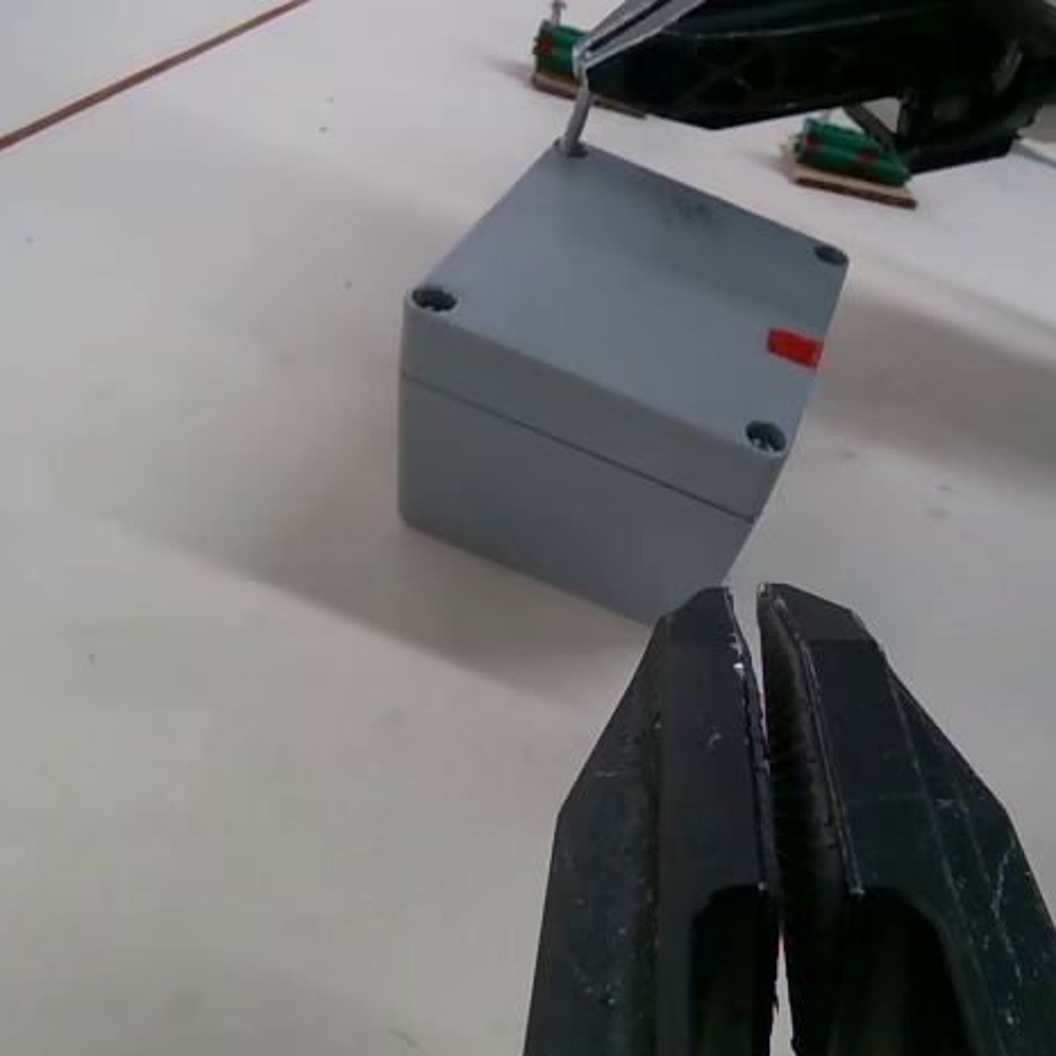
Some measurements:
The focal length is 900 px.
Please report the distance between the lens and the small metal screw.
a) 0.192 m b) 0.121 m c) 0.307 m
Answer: a
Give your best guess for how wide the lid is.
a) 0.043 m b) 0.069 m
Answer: b
